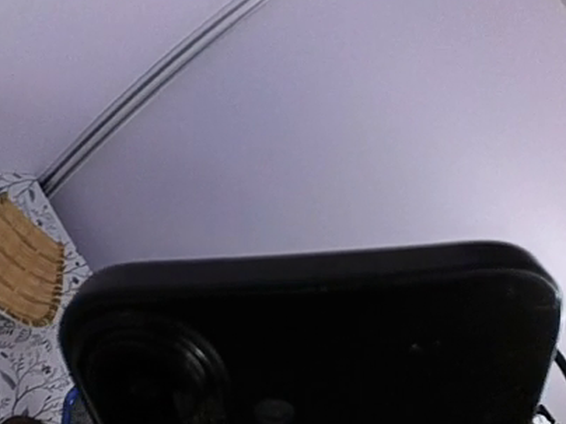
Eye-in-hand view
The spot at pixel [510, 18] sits 27 in from the camera.
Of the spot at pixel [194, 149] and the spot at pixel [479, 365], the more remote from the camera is the spot at pixel [194, 149].
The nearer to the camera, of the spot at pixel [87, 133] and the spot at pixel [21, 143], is the spot at pixel [21, 143].
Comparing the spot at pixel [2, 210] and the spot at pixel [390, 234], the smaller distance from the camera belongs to the spot at pixel [2, 210].
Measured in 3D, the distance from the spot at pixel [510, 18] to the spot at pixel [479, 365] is 31 in.
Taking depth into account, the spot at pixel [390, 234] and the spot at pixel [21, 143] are 24 in apart.
